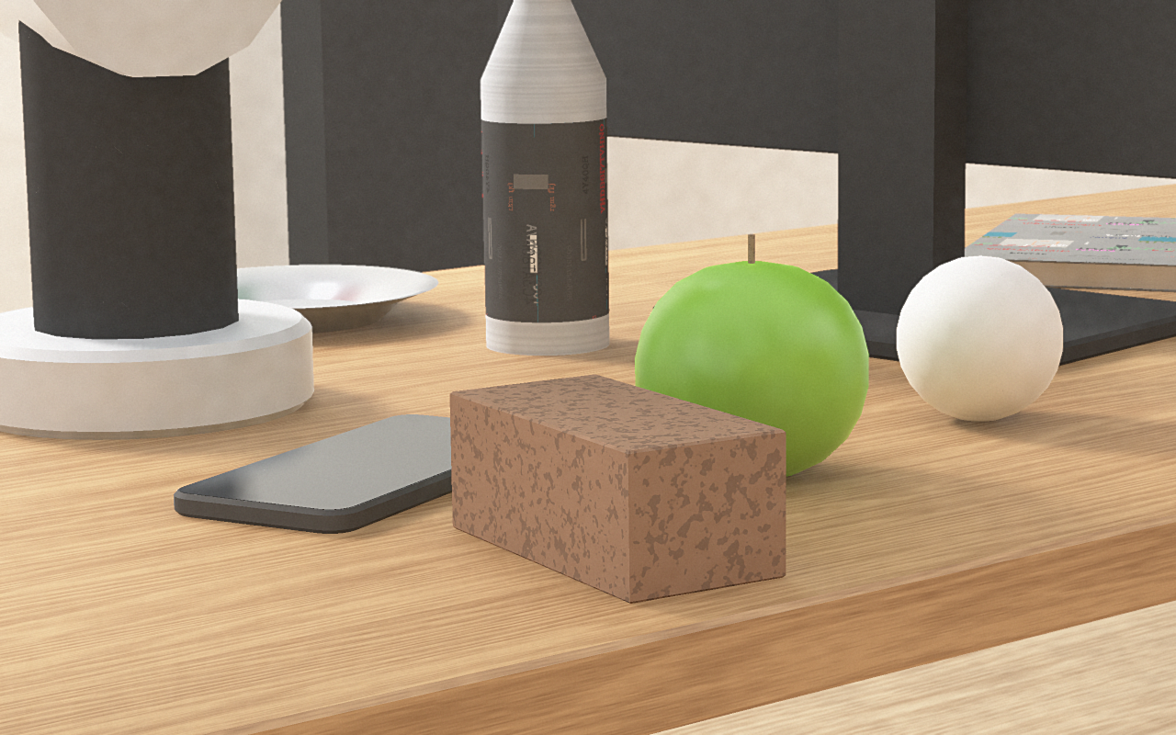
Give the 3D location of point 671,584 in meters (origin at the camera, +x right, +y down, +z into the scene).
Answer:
(0.025, 0.065, 0.801)

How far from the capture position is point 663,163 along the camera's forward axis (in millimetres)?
4174

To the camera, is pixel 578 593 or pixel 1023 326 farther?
pixel 1023 326

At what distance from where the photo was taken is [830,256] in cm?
150.8

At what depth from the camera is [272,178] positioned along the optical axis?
3802mm

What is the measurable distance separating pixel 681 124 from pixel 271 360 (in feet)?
1.180

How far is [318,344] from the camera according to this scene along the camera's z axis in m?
1.246

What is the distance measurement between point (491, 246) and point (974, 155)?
227mm

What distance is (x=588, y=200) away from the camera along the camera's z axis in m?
1.204

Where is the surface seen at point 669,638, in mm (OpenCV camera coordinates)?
(23, 77, 766)

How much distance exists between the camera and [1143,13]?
1164 mm

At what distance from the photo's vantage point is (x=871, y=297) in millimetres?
1254

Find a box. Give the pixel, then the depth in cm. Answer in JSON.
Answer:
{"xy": [619, 485], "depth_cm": 79.2}

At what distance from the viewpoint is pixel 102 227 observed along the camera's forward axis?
1.052 meters

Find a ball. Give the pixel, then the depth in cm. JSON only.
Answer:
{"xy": [979, 338], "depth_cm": 101.7}

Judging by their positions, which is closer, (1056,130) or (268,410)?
(268,410)

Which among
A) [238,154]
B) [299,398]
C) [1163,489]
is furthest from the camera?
[238,154]

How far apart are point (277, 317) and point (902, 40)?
0.321m

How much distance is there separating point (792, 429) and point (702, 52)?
0.454 meters
